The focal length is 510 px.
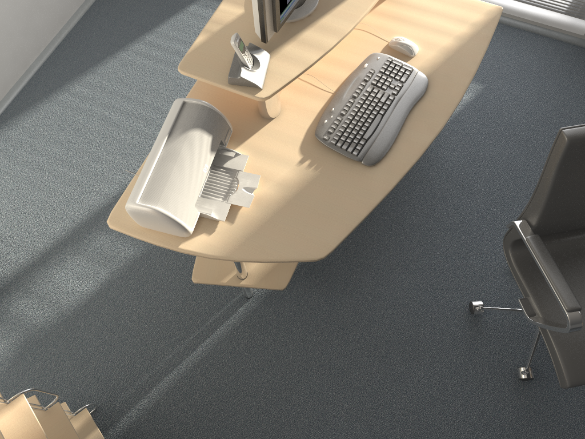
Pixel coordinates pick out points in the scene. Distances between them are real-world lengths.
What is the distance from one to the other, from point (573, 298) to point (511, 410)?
821 mm

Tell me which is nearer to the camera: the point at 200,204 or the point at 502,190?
the point at 200,204

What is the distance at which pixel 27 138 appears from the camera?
8.83 ft

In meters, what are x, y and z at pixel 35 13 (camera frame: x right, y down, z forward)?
(-1.40, -1.12, 2.77)

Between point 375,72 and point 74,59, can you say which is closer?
point 375,72

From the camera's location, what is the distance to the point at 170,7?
308 cm

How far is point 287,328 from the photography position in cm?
224

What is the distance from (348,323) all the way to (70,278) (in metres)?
1.30

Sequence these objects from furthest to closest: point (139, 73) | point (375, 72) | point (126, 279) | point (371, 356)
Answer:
point (139, 73) → point (126, 279) → point (371, 356) → point (375, 72)

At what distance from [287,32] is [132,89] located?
135 cm

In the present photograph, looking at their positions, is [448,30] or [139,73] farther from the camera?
[139,73]

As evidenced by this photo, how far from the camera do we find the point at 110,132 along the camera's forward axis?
270cm

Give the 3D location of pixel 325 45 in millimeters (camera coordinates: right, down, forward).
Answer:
(117, -606, 1766)

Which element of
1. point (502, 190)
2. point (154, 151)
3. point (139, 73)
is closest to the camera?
point (154, 151)

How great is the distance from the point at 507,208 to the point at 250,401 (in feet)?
4.96

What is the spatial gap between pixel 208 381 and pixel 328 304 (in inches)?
24.2

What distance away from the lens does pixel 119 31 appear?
3.00 metres

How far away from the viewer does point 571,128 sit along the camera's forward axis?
142 cm

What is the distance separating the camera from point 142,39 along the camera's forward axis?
117 inches

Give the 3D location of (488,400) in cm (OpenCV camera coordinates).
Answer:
(81, 75, 210)

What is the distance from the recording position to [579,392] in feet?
6.92

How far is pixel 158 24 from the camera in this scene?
3.02 meters

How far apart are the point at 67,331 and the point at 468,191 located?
200 centimetres
